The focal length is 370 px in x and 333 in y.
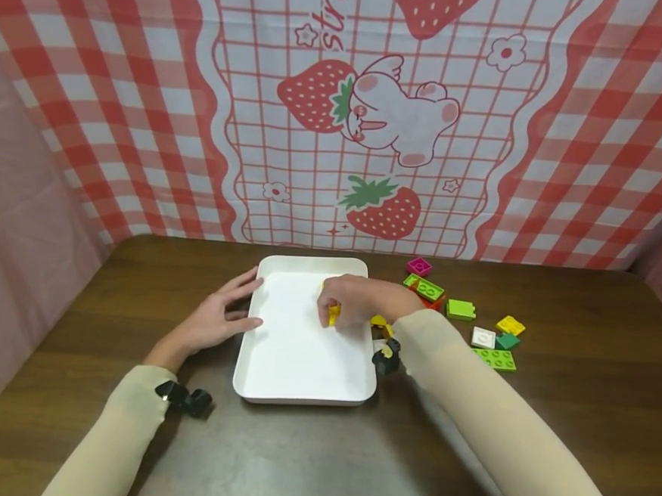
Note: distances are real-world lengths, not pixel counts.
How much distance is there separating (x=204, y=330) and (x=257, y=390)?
0.112 meters

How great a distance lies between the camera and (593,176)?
22.42 inches

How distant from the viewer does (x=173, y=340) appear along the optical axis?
0.477 meters

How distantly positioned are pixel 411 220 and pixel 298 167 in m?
0.228

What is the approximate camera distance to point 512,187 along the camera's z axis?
0.598m

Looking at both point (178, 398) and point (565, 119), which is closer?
point (178, 398)

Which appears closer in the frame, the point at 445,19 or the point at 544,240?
the point at 445,19

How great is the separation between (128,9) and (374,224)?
479mm

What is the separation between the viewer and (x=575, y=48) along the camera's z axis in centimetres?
43.9

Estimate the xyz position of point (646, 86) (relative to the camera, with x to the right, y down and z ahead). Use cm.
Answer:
(40.3, -22.9, 46.5)

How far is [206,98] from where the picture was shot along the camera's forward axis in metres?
0.499

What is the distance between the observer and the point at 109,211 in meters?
0.672

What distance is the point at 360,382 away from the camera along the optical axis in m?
0.511

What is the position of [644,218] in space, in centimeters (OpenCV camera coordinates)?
(52.5, -5.4, 61.6)

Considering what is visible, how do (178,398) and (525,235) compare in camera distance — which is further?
(525,235)

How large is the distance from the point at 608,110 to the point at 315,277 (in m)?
0.506

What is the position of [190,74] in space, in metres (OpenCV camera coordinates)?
(-0.184, -0.252, 0.474)

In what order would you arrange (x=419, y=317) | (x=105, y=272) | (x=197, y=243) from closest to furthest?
(x=419, y=317), (x=105, y=272), (x=197, y=243)

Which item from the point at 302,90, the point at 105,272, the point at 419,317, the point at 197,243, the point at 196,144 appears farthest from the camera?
the point at 197,243

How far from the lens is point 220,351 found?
552 mm

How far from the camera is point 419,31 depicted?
430mm

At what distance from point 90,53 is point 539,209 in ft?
2.364

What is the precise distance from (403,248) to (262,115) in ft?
1.219
